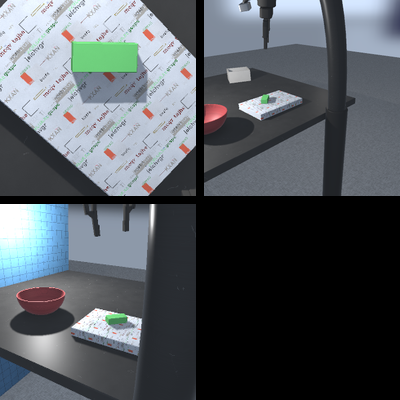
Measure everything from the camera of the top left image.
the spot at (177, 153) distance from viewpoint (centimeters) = 39.9
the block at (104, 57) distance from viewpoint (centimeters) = 34.9
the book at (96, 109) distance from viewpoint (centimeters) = 37.7
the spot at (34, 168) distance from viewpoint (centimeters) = 40.4
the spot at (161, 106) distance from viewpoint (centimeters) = 38.7
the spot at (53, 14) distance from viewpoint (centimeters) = 35.4
